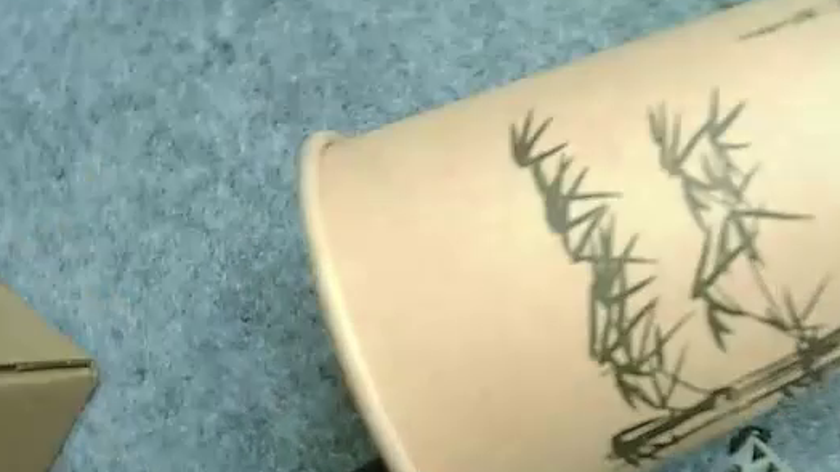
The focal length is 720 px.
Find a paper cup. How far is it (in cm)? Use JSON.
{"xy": [632, 257], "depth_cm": 8.5}
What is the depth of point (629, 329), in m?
0.086
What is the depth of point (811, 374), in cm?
9.5
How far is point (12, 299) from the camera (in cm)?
18.4
